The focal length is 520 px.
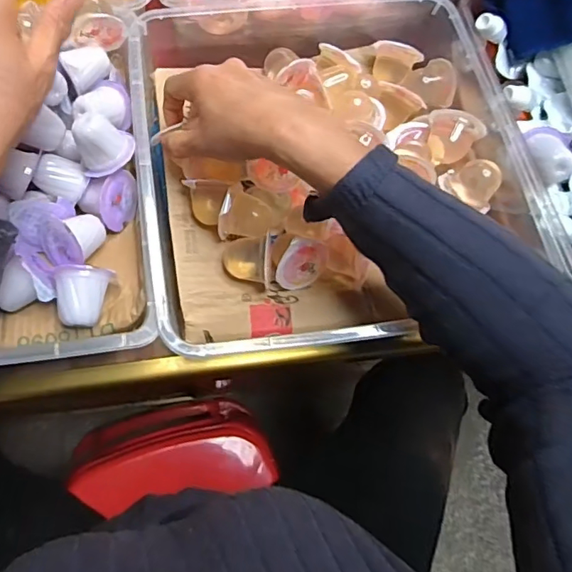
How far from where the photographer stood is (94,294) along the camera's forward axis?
1.134 ft

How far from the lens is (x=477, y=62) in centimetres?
46.2

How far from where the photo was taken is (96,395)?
1.065 metres

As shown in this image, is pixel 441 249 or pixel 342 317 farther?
pixel 342 317

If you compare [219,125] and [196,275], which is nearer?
[219,125]

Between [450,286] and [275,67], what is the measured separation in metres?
0.269

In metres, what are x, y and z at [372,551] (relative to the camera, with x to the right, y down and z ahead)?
(0.043, 0.139, 0.309)

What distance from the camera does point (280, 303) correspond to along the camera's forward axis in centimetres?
43.5

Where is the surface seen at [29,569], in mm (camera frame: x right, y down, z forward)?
(-137, 149, 279)

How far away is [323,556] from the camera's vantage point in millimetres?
290

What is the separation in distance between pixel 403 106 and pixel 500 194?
0.120 meters

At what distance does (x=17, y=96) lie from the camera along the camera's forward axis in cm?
26.0

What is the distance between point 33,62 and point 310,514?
303mm

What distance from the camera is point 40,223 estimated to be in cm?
36.3

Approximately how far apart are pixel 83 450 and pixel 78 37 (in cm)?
83.4

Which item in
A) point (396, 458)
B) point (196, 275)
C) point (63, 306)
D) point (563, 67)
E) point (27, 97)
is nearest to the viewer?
point (27, 97)

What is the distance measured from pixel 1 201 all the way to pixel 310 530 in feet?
0.978

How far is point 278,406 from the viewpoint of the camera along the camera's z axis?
3.753 ft

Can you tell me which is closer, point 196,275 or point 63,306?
point 63,306

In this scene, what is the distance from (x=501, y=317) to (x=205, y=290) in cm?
20.9

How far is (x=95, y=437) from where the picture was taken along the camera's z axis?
3.325ft

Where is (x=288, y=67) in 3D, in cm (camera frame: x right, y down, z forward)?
(0.2, -20.4, 46.2)

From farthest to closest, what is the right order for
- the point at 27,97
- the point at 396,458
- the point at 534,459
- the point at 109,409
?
the point at 109,409, the point at 396,458, the point at 534,459, the point at 27,97
